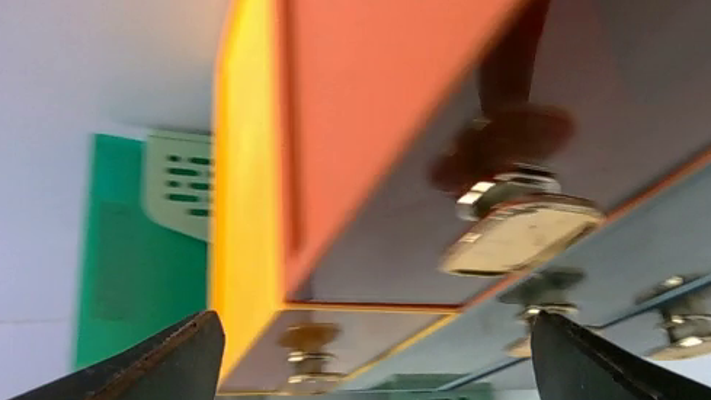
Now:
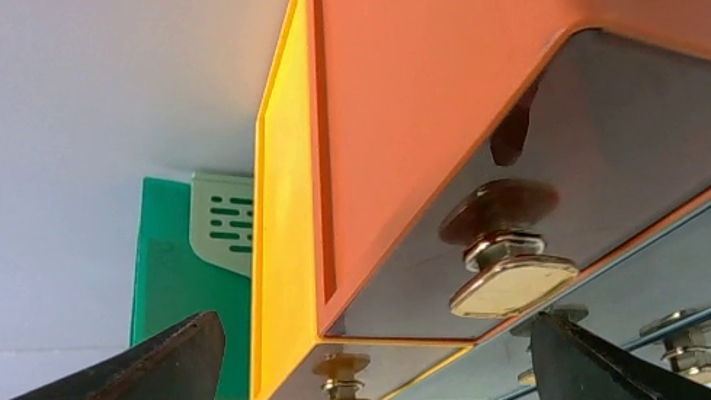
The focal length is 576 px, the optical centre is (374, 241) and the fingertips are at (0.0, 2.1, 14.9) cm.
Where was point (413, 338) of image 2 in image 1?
[392, 303]
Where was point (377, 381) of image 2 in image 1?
[349, 353]
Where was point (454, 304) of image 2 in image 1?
[444, 261]
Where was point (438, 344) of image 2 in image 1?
[419, 310]
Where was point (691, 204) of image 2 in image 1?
out of view
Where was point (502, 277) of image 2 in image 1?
[504, 226]
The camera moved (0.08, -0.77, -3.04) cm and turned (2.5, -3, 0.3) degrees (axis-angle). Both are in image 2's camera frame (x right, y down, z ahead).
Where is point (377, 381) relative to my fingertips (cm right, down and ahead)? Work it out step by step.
Same point in image 1: (349, 353)
Lens distortion: small
Without the rotation = (349, 353) rotated by (-2.5, 3, -0.3) degrees = (380, 379)
Disparity in x = 380 − 377 = 3 px, too small to triangulate
Depth by eye ≈ 29.5 cm
Right of the camera = (x − centre x) × depth ÷ focal length = (377 − 374) × 29.5 ÷ 576 = 0.2 cm
Down from the camera = (y − centre y) × depth ÷ focal length = (381 − 241) × 29.5 ÷ 576 = 7.2 cm
From the fingertips = (right, down, depth) − fingertips = (0.2, 7.2, 29.5) − (0.0, 2.1, 14.9) = (0.2, 5.1, 14.6) cm
Between the fingers? no
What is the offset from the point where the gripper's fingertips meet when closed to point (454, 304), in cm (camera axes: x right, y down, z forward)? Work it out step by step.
Same point in image 1: (444, 261)
Lens distortion: small
Without the rotation = (444, 261) rotated by (-2.5, 3, -0.3) degrees = (475, 286)
Disparity in x = 475 − 454 = 21 px
Pixels from centre = 475 − 374 = 101 px
Depth = (focal length × move right − pixels from centre × move ahead) ÷ disparity = (576 × 0.08 − 101 × (-3.04)) ÷ 21 = (46.08 − (-307.04)) ÷ 21 = 353.12 ÷ 21 = 16.8 cm
Right of the camera = (x − centre x) × depth ÷ focal length = (454 − 374) × 16.8 ÷ 576 = 2.3 cm
Down from the camera = (y − centre y) × depth ÷ focal length = (304 − 241) × 16.8 ÷ 576 = 1.8 cm
From the fingertips = (right, down, depth) − fingertips = (2.3, 1.8, 16.8) − (0.0, 2.1, 14.9) = (2.3, -0.3, 1.9) cm
Between the fingers? maybe
